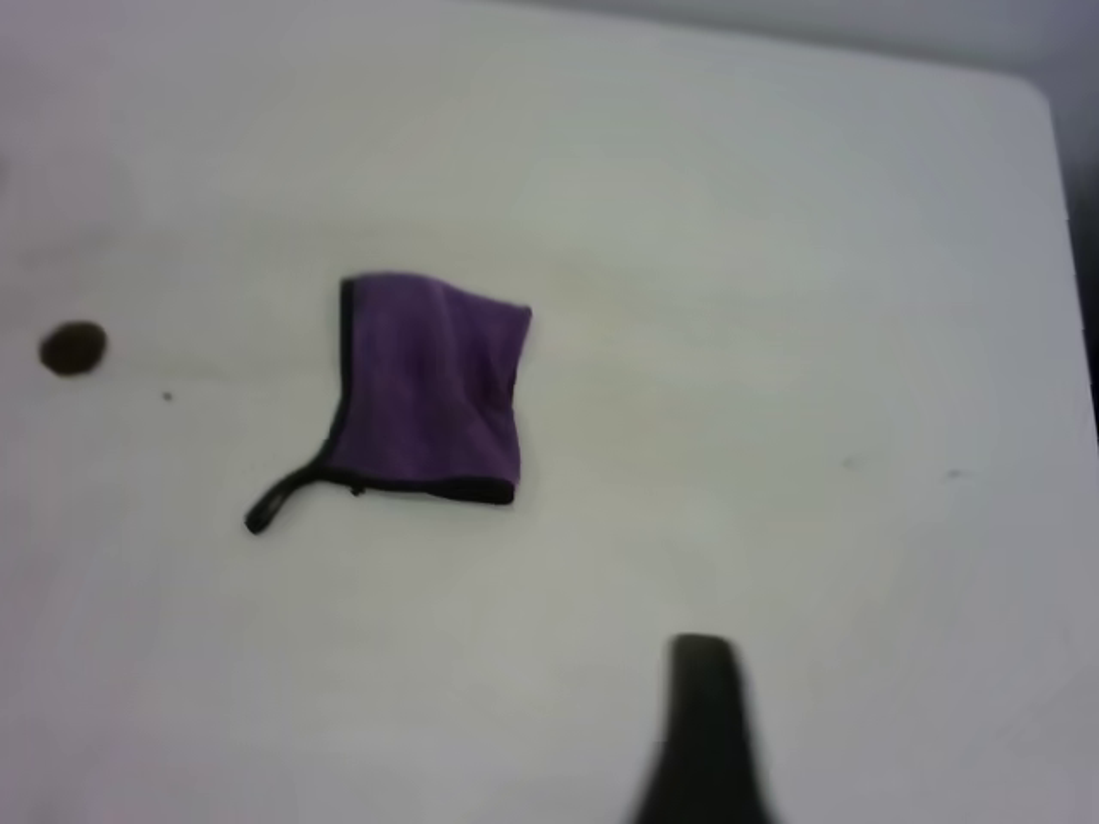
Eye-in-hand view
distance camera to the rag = 573mm
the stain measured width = 35mm
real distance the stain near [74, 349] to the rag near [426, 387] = 194mm
